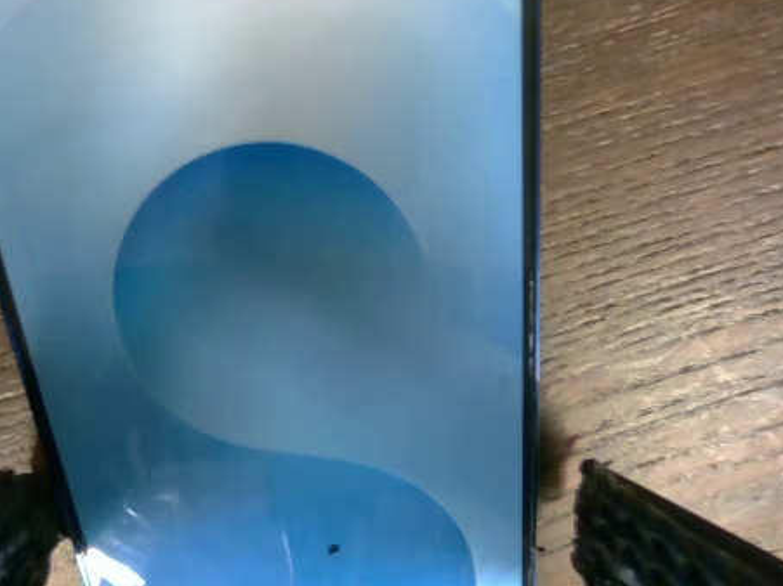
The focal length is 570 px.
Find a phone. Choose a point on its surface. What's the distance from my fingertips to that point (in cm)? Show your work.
Where the fingertips would meet: pixel (313, 502), depth ≈ 9.5 cm
Phone: pixel (245, 153), depth ≈ 7.5 cm
Ahead = object depth - fingertip depth = 7.5 - 9.5 = -2.0 cm
Right of the fingertips ≈ -0.9 cm
Down from the fingertips ≈ -5.4 cm
Distance = sqrt(ahead^2 + right^2 + down^2) = sqrt((-2.0)^2 + (-0.9)^2 + (-5.4)^2) = 5.8 cm
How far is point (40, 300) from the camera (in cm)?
8.2
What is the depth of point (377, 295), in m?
0.082
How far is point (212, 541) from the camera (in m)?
0.093
